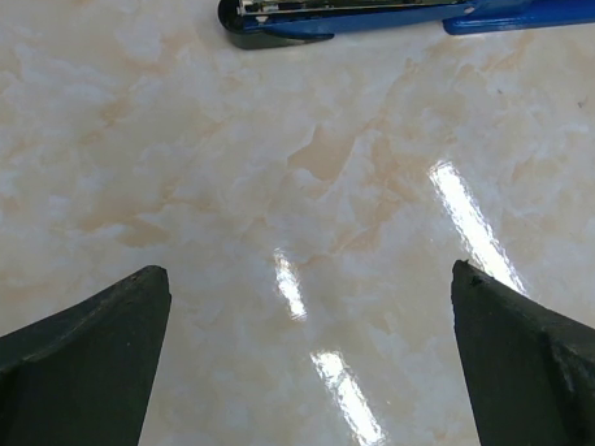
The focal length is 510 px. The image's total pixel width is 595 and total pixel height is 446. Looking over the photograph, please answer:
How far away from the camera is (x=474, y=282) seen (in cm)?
12.5

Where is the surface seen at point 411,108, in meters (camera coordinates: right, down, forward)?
(0.069, -0.070, 0.306)

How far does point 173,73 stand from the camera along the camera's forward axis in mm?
296

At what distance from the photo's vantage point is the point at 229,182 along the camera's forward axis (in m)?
0.293

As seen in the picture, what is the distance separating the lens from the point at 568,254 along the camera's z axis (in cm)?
30.6

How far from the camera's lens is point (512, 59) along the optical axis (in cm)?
31.5

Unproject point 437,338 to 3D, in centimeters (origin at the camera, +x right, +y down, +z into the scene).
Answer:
(8.1, 6.7, 29.4)

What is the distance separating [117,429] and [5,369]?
0.143ft

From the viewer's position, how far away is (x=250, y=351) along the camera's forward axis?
0.284m

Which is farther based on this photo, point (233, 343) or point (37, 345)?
point (233, 343)

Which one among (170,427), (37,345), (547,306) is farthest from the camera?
(547,306)

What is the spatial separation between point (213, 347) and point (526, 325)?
0.214 m

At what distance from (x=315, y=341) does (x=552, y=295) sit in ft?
0.479

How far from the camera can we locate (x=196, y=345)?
0.926 ft

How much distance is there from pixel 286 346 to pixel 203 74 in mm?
164

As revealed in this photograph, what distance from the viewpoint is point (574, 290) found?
0.304 metres

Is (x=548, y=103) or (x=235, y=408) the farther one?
(x=548, y=103)

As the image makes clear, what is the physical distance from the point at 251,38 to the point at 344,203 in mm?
114

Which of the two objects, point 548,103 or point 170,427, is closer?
point 170,427

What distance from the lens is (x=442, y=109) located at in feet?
1.010

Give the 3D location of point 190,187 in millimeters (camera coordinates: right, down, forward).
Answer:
(-61, -20, 290)

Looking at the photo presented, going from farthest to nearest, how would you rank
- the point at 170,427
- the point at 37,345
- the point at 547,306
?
1. the point at 547,306
2. the point at 170,427
3. the point at 37,345

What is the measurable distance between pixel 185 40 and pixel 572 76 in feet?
0.798
